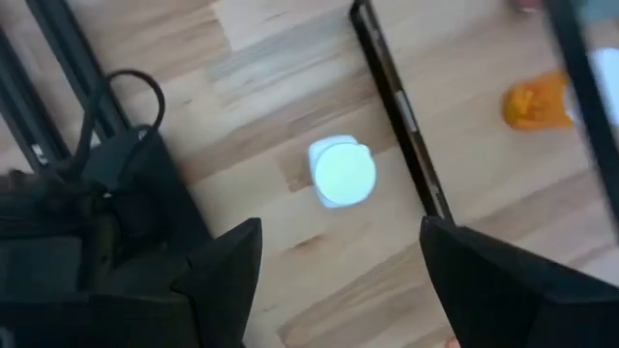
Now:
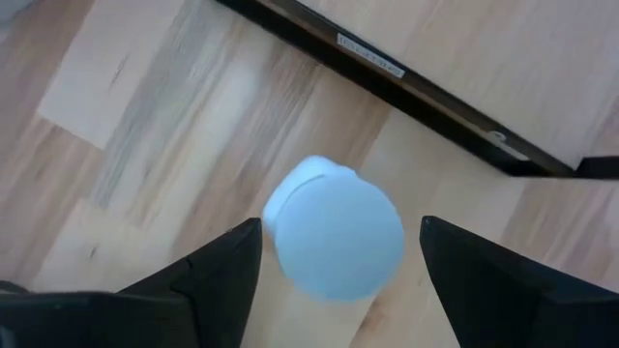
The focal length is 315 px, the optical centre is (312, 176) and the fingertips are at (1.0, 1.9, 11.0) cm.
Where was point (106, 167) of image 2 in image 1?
[229, 62]
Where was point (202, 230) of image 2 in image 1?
[255, 133]
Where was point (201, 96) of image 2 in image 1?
[304, 65]
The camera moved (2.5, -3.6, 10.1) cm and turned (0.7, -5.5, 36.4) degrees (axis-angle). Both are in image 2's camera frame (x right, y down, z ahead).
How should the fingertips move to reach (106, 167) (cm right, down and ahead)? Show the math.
In image 1: (229, 62)
Lens distortion: small
Corrected for the turn = (229, 62) rotated by (-0.7, 5.5, -36.4) degrees = (211, 129)
Parallax in x = 211 − 106 = 105 px
Pixels from centre = 211 − 312 = -101 px
Depth = (focal length × move right − pixels from centre × move ahead) ÷ parallax = (315 × 2.5 − (-101) × 10.1) ÷ 105 = (787.5 − (-1020.1)) ÷ 105 = 1807.6 ÷ 105 = 17.2 cm
Right of the camera ≈ -11.4 cm
Down from the camera ≈ -0.5 cm
Offset = (right, down, depth) − fingertips = (-11.4, -0.5, 17.2) − (1.0, 1.9, 11.0) = (-12.4, -2.4, 6.2) cm
Between the fingers? no
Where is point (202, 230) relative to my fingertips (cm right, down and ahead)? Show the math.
In image 1: (255, 133)
Lens distortion: small
Corrected for the turn = (255, 133) rotated by (-0.7, 5.5, -36.4) degrees = (271, 170)
Parallax in x = 271 − 202 = 69 px
Pixels from centre = 271 − 312 = -41 px
Depth = (focal length × move right − pixels from centre × move ahead) ÷ parallax = (315 × 2.5 − (-41) × 10.1) ÷ 69 = (787.5 − (-414.1)) ÷ 69 = 1201.6 ÷ 69 = 17.4 cm
Right of the camera = (x − centre x) × depth ÷ focal length = (202 − 312) × 17.4 ÷ 315 = -6.1 cm
Down from the camera = (y − centre y) × depth ÷ focal length = (230 − 176) × 17.4 ÷ 315 = 3.0 cm
Offset = (right, down, depth) − fingertips = (-6.1, 3.0, 17.4) − (1.0, 1.9, 11.0) = (-7.1, 1.1, 6.4) cm
Between the fingers? no
